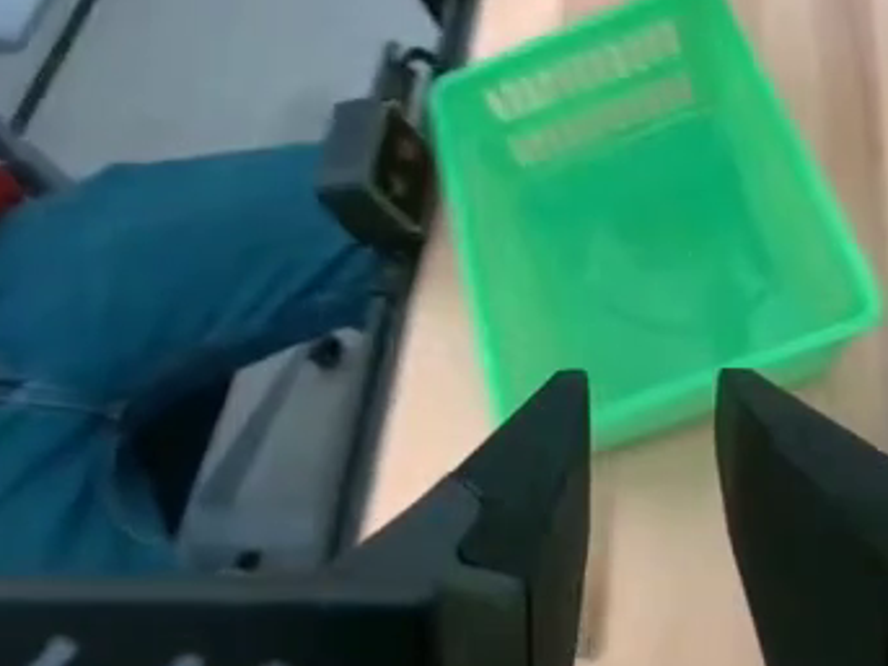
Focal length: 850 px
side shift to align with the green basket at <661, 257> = Right by 2 cm
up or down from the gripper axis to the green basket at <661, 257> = Down
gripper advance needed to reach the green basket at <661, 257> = 19 cm
